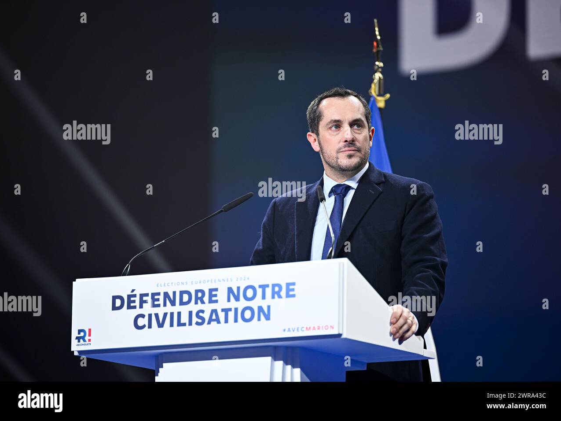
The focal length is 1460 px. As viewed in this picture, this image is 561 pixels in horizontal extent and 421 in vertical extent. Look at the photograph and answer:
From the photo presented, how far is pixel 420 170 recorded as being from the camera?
9.66 m

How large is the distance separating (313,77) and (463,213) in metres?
1.43

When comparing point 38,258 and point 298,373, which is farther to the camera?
point 38,258

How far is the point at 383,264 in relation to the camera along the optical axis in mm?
5488

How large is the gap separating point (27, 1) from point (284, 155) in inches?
86.7

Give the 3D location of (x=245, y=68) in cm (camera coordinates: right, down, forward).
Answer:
(-24, -96, 988)

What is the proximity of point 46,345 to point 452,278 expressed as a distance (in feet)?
8.65

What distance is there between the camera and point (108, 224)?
9470mm

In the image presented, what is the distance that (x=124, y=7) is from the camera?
402 inches

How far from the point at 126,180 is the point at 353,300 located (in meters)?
5.76

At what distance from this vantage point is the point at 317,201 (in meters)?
5.91

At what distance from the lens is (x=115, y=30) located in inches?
398

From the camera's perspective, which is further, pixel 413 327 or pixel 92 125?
pixel 92 125

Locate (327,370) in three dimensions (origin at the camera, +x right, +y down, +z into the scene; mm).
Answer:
(147, 506, 4605)

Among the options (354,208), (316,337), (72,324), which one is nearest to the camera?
(316,337)

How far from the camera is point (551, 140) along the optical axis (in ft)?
30.6

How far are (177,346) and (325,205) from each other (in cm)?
147

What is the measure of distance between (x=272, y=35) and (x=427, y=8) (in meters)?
1.09

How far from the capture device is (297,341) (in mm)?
4039

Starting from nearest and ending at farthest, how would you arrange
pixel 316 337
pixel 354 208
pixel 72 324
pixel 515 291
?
pixel 316 337
pixel 72 324
pixel 354 208
pixel 515 291

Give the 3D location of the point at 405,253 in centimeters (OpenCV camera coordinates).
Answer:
(47, 16, 545)

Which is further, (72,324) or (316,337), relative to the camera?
(72,324)

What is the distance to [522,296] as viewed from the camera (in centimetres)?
907
